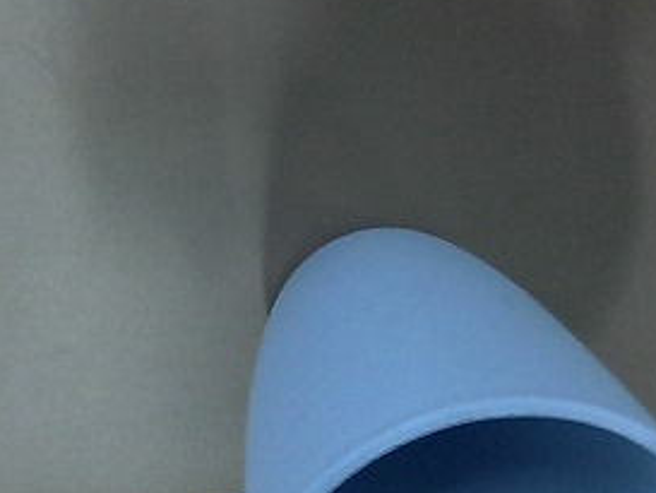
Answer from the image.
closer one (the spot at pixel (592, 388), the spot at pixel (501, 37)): The spot at pixel (592, 388).
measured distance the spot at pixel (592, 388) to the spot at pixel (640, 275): 0.11m.
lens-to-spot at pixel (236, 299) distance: 0.26m.
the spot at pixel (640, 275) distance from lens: 0.27m.
